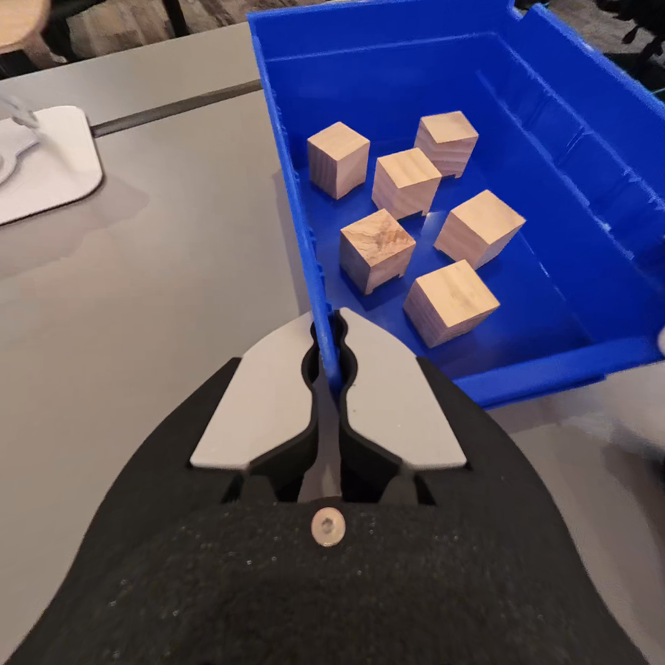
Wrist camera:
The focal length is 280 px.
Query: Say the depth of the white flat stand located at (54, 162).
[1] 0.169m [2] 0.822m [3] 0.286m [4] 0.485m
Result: 3
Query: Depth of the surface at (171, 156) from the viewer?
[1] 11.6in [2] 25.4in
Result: 1
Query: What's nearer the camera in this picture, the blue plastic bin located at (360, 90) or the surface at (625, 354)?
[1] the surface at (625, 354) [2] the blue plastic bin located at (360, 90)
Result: 1
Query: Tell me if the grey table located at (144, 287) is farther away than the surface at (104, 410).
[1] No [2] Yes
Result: 2
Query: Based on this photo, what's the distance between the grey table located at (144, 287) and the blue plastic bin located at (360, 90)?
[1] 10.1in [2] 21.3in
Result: 1
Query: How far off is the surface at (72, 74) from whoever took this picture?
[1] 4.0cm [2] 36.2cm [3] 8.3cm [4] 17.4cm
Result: 2
